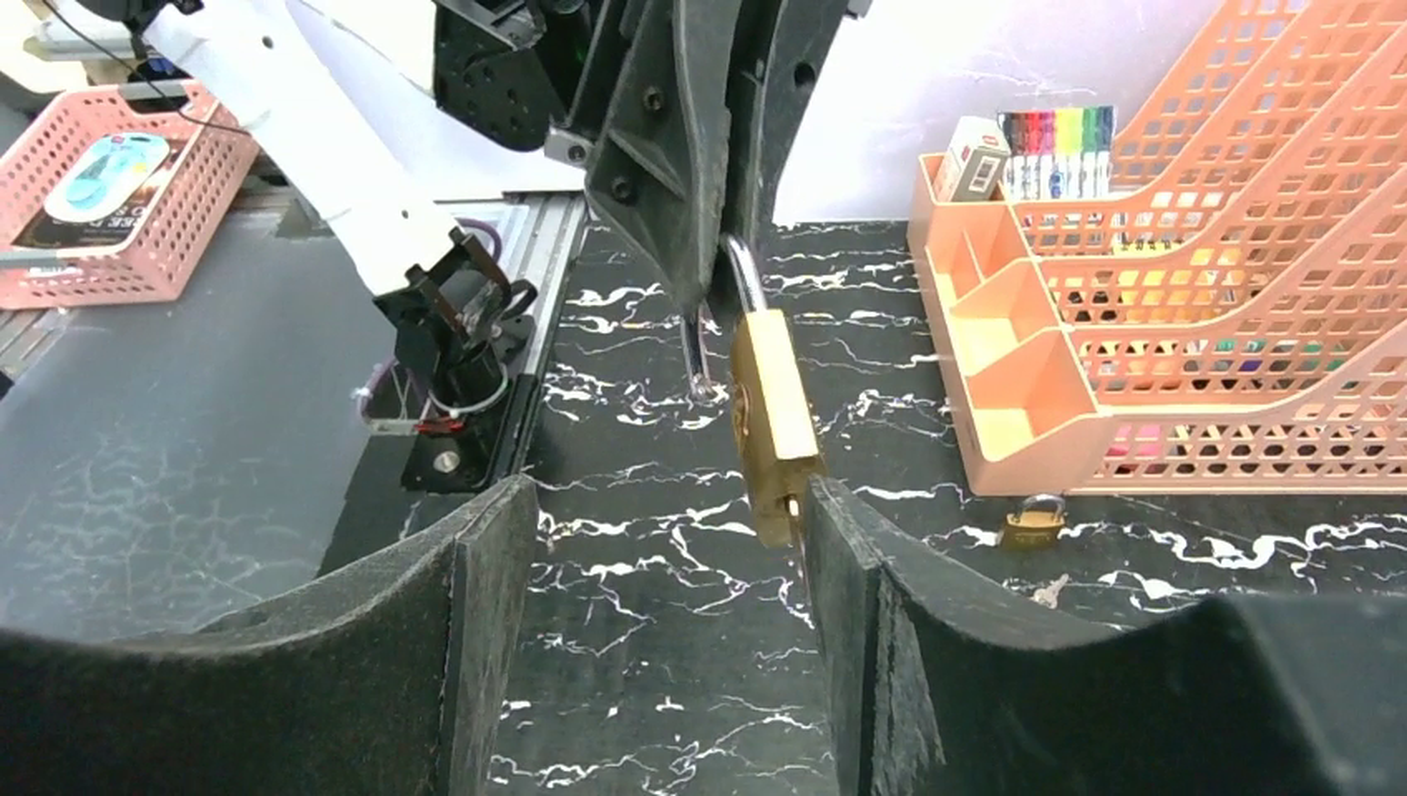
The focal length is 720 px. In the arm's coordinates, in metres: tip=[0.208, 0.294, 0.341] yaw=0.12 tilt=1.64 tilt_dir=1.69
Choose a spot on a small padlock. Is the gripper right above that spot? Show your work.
Small padlock: pixel (1032, 529)
Spot straight below the gripper: below the image
Offset right in the image ≈ 0.214 m
Offset up in the image ≈ 0.174 m
Image right, in the arm's axes = (cos(yaw), sin(yaw)) = (cos(0.12), sin(0.12)) = (0.993, 0.120)
Image up, in the arm's axes = (-sin(yaw), cos(yaw)) = (-0.120, 0.993)
Move = offset right × image right + offset up × image up = 0.214 × (0.993, 0.120) + 0.174 × (-0.120, 0.993) = (0.192, 0.198) m
New position = tip + move = (0.208, 0.294) + (0.192, 0.198) = (0.400, 0.492) m
Distance to move = √(0.192² + 0.198²) = 0.276 m
Lined up (within 0.02 m)? 0.276 ≥ 0.02, so no
